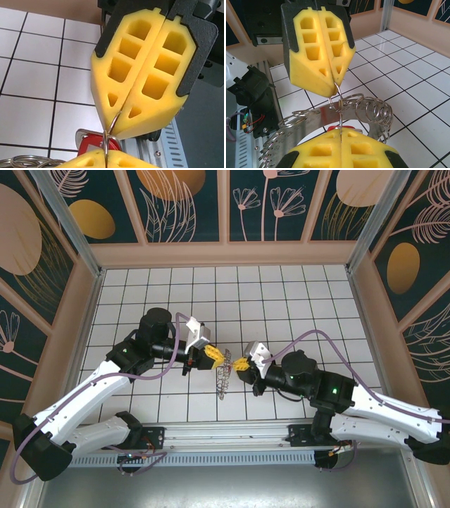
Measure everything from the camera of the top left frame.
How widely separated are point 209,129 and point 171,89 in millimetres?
450

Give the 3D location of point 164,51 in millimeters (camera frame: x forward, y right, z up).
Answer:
(124, 25, 16)

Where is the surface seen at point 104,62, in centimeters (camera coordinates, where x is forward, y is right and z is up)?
(12.5, -0.4, 1.1)

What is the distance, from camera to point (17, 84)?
1.569 feet

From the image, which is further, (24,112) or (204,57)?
(24,112)

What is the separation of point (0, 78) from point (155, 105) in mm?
429

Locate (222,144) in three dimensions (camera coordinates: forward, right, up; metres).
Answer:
(0.510, 0.215, -0.117)

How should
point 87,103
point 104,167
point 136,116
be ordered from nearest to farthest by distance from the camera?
1. point 104,167
2. point 136,116
3. point 87,103

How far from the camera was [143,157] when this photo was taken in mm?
442

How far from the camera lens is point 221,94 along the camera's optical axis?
2.040ft

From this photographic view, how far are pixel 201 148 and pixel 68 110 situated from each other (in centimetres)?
25.9

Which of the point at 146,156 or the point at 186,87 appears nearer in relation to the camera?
the point at 186,87

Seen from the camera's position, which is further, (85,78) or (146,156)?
(85,78)

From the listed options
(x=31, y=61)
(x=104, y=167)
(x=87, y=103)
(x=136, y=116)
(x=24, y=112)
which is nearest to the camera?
(x=104, y=167)

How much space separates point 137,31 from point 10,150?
0.330 metres

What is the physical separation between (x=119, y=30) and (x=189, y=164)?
393 millimetres

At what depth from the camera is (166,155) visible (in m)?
0.459

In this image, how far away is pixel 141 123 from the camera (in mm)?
120

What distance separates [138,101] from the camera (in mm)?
120

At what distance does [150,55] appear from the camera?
4.91 inches

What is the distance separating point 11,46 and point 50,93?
6.12 inches

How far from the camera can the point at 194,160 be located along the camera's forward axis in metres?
0.467

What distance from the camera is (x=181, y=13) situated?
5.04 inches
